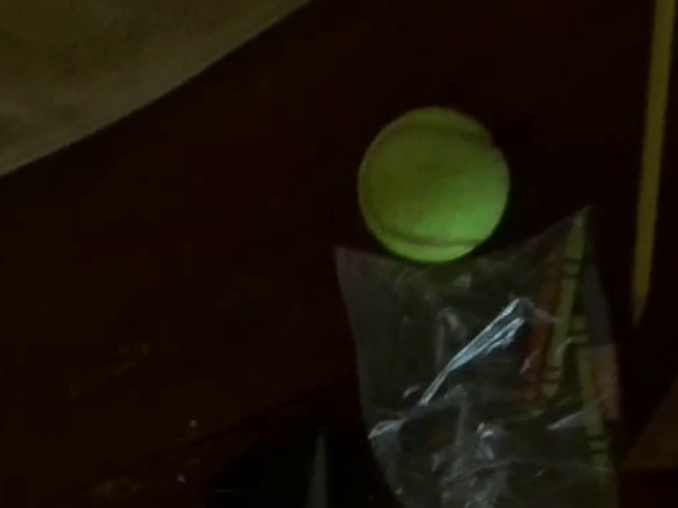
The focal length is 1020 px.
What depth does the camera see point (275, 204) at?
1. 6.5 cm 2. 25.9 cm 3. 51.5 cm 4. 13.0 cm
3
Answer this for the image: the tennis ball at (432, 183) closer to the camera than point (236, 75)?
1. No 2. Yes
2
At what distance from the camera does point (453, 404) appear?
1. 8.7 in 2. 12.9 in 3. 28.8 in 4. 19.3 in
4
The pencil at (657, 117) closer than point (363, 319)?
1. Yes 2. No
1
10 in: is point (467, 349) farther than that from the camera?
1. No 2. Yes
2
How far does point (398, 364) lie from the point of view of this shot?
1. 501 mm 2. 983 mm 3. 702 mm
1
